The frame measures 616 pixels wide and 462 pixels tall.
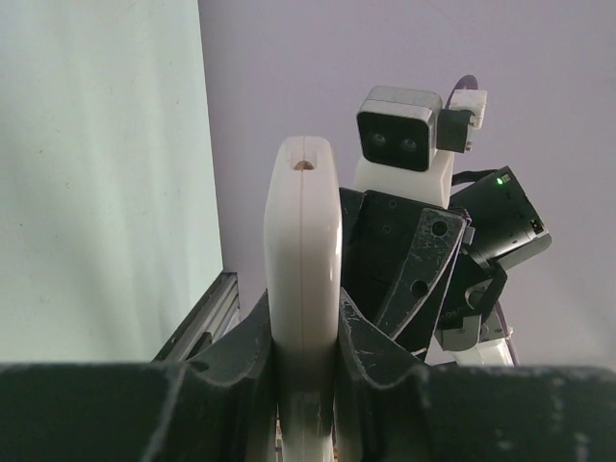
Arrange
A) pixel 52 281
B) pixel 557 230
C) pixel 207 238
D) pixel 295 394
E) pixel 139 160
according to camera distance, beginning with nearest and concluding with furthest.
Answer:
pixel 295 394 < pixel 52 281 < pixel 139 160 < pixel 207 238 < pixel 557 230

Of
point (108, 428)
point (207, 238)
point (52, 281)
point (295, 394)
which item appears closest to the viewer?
point (108, 428)

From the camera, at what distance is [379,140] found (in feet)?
0.696

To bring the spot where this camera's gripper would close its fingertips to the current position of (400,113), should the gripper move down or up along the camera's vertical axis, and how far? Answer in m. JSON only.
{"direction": "up", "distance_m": 0.081}

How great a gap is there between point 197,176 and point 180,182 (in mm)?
70

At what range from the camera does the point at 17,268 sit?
9.54 inches

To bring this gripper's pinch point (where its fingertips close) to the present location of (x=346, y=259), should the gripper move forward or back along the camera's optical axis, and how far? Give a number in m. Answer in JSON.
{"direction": "forward", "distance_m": 0.069}

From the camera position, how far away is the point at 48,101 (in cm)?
27.0

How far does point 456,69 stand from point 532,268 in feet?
1.337

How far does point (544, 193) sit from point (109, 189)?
71.6 centimetres

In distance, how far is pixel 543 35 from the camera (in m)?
0.625

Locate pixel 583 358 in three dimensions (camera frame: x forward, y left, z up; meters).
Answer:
(0.789, -0.578, -0.264)

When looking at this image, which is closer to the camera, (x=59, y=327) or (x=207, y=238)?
(x=59, y=327)

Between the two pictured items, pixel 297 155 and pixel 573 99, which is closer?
pixel 297 155

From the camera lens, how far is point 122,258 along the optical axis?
366 mm

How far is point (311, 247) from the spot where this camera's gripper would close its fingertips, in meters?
0.071

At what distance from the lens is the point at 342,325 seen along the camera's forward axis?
0.104 m

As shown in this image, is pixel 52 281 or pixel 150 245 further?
pixel 150 245

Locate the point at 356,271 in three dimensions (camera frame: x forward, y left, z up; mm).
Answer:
(222, -27, -22)

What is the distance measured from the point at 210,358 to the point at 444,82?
0.699m

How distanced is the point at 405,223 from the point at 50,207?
0.251 metres

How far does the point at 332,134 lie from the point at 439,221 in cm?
52.8

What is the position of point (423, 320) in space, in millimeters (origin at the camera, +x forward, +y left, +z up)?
(201, -60, -47)

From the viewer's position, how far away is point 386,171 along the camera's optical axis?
225mm

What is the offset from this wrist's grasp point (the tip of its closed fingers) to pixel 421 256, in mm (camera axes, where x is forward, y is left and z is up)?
(47, -59, 6)

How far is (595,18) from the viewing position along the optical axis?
0.613 meters

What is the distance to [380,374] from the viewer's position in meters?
0.071
